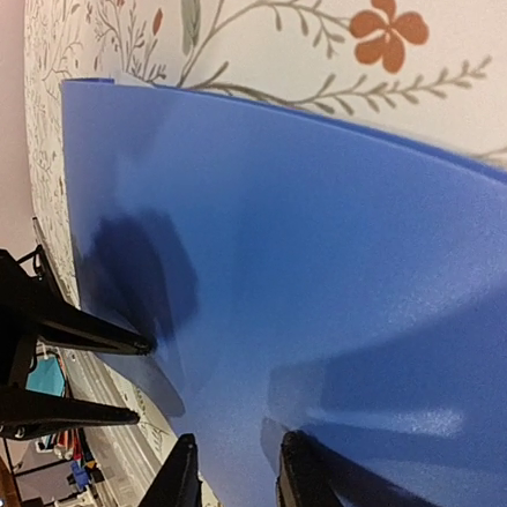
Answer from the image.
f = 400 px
Which direction, left or right, aligns the end effector with the blue cover at pixel (373, 291)? -> That's right.
In the camera's picture, would you move the gripper up or down to point at the blue cover at pixel (373, 291)? -> Up, in the image.
